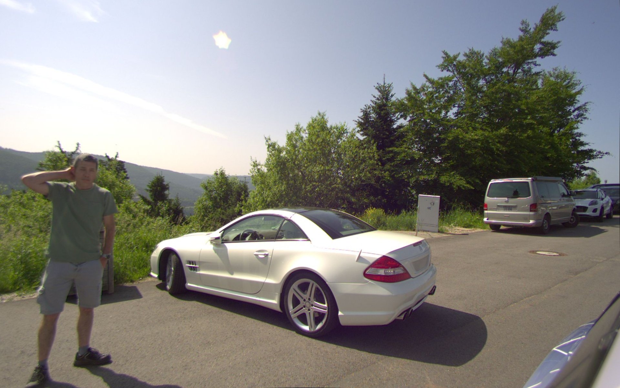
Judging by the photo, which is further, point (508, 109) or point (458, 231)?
point (508, 109)

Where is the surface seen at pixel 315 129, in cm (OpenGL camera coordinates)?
(47, 270, -1488)

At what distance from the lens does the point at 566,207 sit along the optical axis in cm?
1227

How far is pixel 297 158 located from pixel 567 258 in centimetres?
1253

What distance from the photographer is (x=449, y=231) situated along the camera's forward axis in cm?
1195

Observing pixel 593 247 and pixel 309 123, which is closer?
pixel 593 247

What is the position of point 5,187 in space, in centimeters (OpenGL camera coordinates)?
(-1507, 13, -1610)

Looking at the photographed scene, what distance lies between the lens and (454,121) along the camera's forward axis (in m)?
15.7

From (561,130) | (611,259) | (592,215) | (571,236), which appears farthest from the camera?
(561,130)

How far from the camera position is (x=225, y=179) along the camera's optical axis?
29.6 meters

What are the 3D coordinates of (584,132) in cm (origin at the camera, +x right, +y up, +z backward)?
(1902, 377, -2187)

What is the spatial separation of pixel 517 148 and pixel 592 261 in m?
11.2

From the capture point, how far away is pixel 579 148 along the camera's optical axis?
20373 mm

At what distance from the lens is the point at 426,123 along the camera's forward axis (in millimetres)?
17948

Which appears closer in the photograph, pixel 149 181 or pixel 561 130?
pixel 561 130

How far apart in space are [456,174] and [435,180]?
3.39 meters

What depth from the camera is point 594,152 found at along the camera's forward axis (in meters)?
22.5

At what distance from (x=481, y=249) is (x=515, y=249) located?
2.72ft

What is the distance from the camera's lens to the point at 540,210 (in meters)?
11.0

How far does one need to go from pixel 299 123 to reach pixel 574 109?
1973cm

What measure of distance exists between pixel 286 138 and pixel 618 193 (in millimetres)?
20141

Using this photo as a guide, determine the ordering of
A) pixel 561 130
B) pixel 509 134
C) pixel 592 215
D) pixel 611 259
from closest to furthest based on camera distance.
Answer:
pixel 611 259, pixel 592 215, pixel 509 134, pixel 561 130

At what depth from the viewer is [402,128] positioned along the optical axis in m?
19.9
